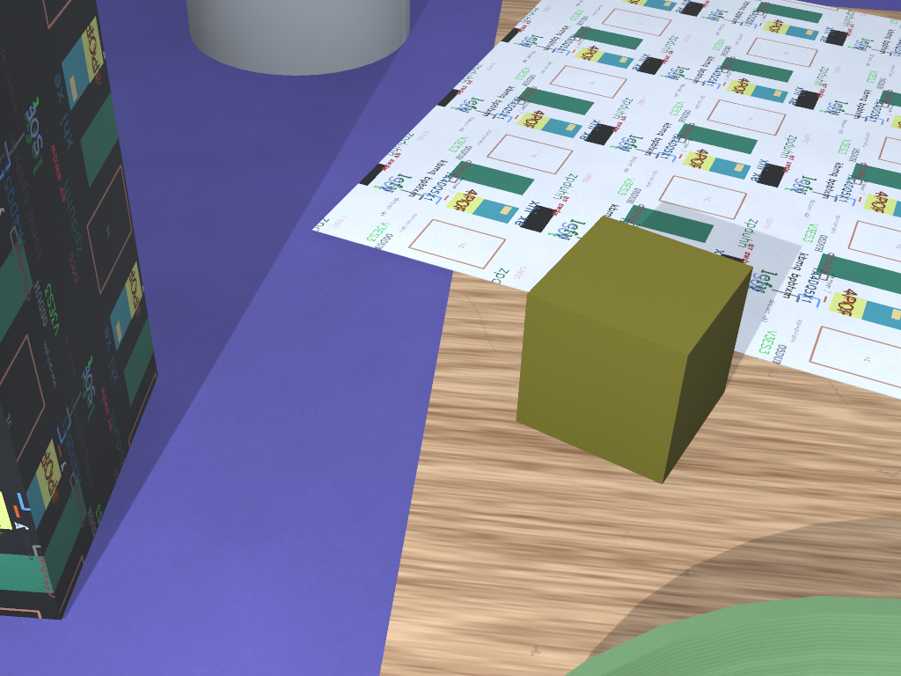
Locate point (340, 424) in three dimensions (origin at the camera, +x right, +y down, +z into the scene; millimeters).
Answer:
(-24, 18, 254)

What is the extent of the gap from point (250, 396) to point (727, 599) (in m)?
0.109

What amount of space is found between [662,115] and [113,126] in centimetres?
19.2

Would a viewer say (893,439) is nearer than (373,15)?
Yes

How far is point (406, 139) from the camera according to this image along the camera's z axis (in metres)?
0.347

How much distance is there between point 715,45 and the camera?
15.84 inches

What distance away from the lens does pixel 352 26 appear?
1.232ft

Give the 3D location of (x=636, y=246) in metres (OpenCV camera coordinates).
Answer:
(0.039, -0.019, 0.247)

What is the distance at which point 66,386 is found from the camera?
0.206 metres

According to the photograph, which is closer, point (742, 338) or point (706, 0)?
point (742, 338)

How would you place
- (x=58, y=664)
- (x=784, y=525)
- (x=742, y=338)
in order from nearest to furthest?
(x=58, y=664)
(x=784, y=525)
(x=742, y=338)

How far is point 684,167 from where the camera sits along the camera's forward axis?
0.339m

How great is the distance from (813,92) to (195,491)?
24.2 cm

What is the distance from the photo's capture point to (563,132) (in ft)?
1.157

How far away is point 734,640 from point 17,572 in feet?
0.393

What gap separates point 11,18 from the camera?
0.174 meters

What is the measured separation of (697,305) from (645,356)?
0.63 inches

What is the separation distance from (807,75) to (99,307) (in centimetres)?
25.8

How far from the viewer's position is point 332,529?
0.231 metres

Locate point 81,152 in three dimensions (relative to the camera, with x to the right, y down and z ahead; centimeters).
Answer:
(-6.4, -3.2, 20.6)

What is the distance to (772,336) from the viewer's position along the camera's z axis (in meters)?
0.279

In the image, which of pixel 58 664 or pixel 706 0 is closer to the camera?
pixel 58 664

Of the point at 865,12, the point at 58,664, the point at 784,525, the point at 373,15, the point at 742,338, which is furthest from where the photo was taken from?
the point at 865,12
